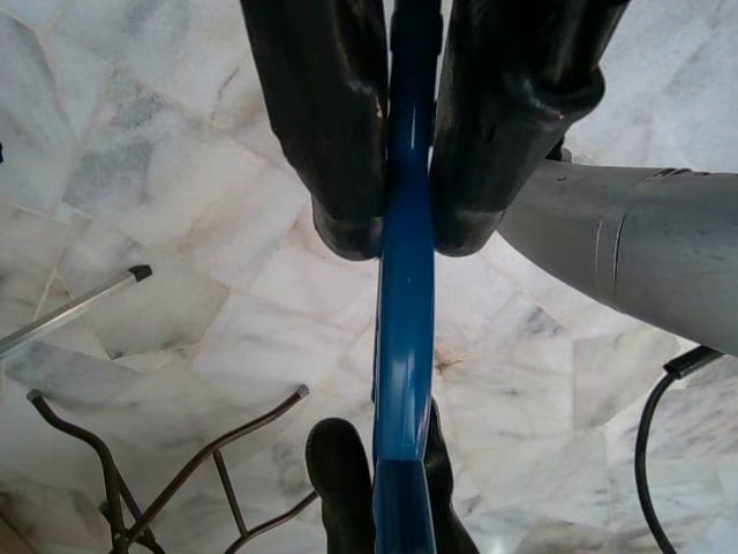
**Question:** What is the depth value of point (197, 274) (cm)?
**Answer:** 88 centimetres

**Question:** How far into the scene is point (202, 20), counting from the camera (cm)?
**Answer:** 65 centimetres

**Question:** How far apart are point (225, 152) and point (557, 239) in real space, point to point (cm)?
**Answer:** 62 centimetres

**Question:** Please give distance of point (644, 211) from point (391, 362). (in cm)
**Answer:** 21 centimetres

